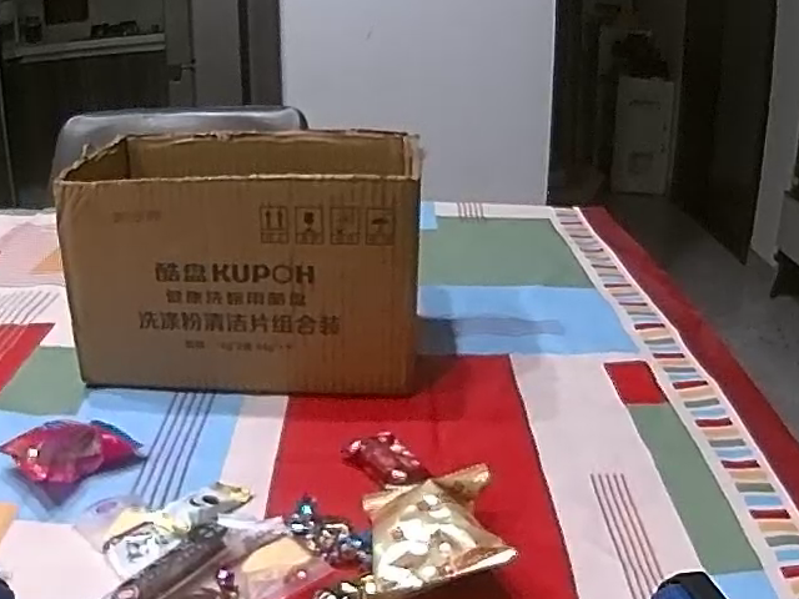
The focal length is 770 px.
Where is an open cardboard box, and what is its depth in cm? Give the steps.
Location: (242, 266)
Edges: (63, 261), (418, 261)
Size in the image = 418 − 63 = 355 px
Real size ≈ 23.1 cm
Distance = focal length × real size ÷ size in the image = 770 × 23.1 ÷ 355 = 50.1 cm
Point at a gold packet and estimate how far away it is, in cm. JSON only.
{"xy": [432, 529], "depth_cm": 34.5}
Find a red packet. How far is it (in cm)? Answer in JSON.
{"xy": [66, 452], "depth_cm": 42.7}
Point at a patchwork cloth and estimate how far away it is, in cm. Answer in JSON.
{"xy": [571, 361], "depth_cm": 55.7}
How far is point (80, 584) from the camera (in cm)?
35.6
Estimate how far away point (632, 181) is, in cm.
357.9
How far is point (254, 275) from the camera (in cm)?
47.8
